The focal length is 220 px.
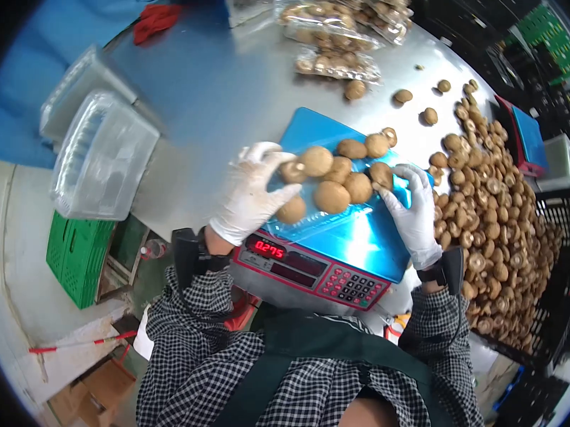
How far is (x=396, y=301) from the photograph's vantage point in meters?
0.44

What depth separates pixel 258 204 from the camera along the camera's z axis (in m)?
0.27

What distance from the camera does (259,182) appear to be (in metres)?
0.26

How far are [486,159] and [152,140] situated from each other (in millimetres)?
896

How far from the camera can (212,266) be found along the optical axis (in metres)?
0.26

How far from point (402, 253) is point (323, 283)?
0.517ft

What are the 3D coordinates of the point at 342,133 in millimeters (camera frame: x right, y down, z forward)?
(92, -131, 332)

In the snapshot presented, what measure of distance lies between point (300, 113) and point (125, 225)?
1.36 metres

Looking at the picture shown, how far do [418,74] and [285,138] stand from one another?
58.4 cm

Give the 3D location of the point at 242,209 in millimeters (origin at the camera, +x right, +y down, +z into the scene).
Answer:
(-51, -5, 259)

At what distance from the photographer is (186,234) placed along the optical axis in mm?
233

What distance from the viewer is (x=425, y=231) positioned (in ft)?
0.88

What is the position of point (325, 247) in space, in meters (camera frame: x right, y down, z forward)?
(0.067, 0.058, 0.362)

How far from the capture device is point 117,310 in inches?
38.20

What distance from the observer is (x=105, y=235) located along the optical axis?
0.68 m

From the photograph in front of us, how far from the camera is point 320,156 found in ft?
0.99
